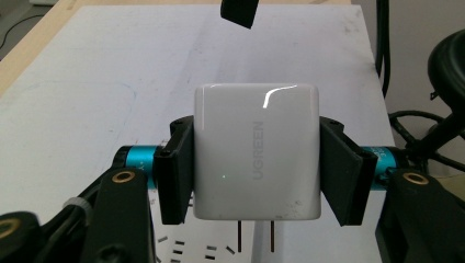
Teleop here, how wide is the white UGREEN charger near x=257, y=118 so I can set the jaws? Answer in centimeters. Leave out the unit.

4.1

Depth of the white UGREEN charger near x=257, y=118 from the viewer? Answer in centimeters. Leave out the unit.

7.7

